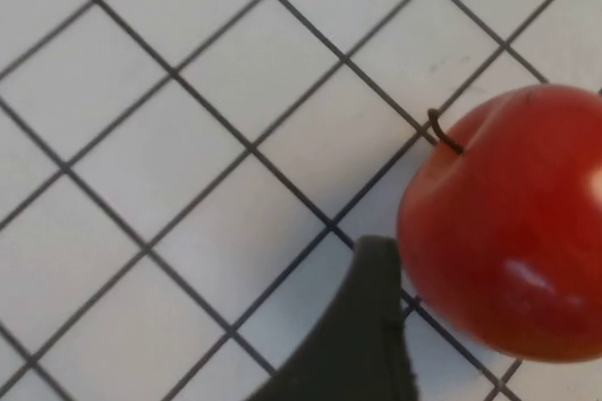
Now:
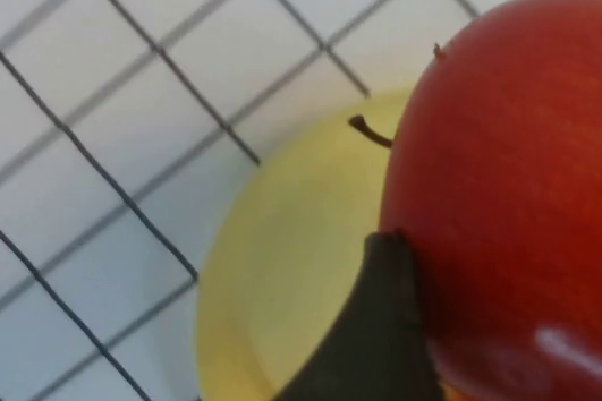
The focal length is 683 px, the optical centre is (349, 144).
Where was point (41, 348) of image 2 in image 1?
out of view
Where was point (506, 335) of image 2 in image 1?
moved
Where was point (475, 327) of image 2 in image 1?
moved
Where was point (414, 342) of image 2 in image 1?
on the gripper
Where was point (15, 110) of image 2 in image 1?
out of view
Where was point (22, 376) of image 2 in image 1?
out of view
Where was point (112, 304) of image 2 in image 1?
out of view
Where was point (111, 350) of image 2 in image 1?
out of view
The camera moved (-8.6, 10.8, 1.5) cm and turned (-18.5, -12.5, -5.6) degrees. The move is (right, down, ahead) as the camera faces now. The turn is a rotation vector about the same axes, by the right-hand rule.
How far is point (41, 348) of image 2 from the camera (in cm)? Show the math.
Match in image 1: out of view, so can't triangulate
Estimated depth ≈ 26.7 cm
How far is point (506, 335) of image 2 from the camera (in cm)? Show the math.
Match in image 1: it moved, so can't triangulate
Estimated depth ≈ 9.2 cm
